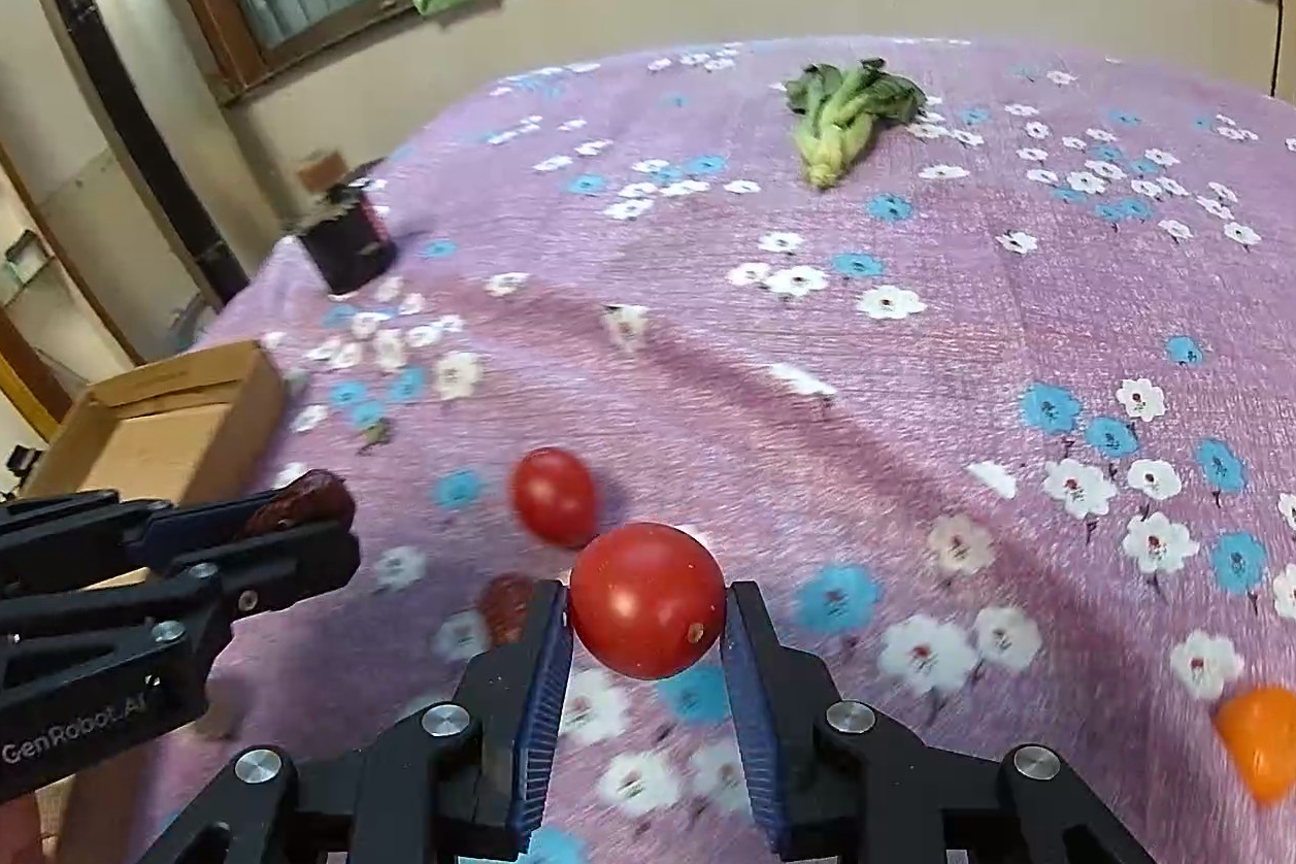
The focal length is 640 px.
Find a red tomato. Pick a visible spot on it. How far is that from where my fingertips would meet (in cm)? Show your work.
Where the fingertips would meet: pixel (646, 611), depth ≈ 12.9 cm
Red tomato: pixel (644, 593), depth ≈ 10.8 cm
Forward = object depth - fingertip depth = 10.8 - 12.9 = -2.1 cm
Right of the fingertips ≈ 0.0 cm
Down from the fingertips ≈ -0.9 cm
Straight-line distance = √(forward² + right² + down²) = √((-2.1)² + 0.0² + (-0.9)²) = 2.3 cm
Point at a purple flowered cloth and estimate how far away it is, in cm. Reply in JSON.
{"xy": [1063, 421], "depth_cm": 18.3}
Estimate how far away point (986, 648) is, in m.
0.146
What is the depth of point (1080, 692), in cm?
12.8
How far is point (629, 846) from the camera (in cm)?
13.7
